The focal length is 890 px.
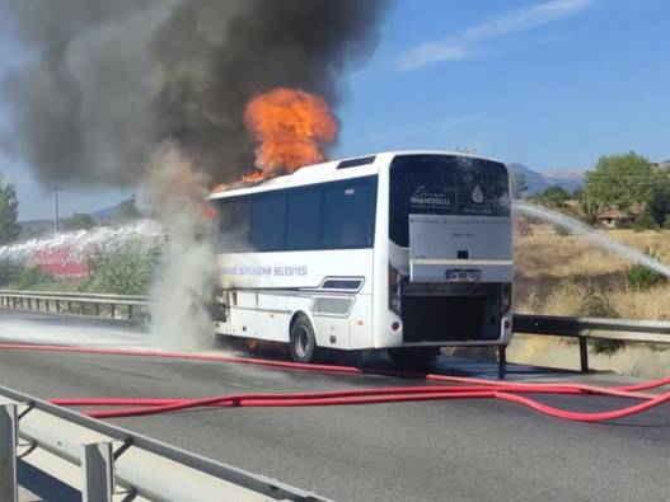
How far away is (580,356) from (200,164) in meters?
8.68

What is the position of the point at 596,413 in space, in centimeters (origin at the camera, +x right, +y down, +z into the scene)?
(259, 161, 871)

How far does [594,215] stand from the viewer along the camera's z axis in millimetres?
56617

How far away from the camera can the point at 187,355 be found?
15536 mm

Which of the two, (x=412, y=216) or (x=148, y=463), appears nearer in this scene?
(x=148, y=463)

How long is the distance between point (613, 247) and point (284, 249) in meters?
4.98

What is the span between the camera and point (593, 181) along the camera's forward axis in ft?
257

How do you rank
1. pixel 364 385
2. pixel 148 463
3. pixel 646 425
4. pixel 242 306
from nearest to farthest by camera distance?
pixel 148 463 → pixel 646 425 → pixel 364 385 → pixel 242 306

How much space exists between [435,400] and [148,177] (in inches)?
411

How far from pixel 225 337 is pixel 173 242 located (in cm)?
202

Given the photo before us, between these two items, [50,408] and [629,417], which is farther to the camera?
[629,417]

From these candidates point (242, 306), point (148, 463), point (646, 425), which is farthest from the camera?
point (242, 306)

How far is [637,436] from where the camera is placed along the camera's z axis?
7.55 m

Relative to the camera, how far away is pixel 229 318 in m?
15.7

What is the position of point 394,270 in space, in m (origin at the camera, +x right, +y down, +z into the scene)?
(0.79, 0.25, 11.71)

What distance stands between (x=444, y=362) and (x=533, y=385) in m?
4.25

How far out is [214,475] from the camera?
3.09 meters

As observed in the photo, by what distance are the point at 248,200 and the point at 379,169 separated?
3883mm

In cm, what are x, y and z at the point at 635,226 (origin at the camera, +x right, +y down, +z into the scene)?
(1673, -135, 4905)

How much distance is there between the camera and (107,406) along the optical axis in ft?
31.9

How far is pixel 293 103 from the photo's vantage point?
1860 centimetres

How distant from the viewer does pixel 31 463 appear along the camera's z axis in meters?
4.74

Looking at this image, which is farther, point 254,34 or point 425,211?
point 254,34
